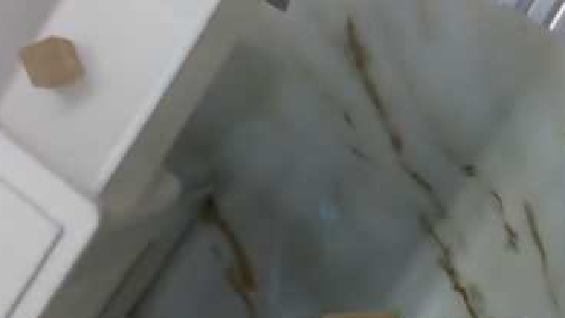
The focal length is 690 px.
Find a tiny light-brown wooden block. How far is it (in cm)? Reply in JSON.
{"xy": [51, 60], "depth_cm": 34.2}
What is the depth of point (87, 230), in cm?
26.6
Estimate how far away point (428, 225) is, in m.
0.462
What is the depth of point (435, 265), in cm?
46.3
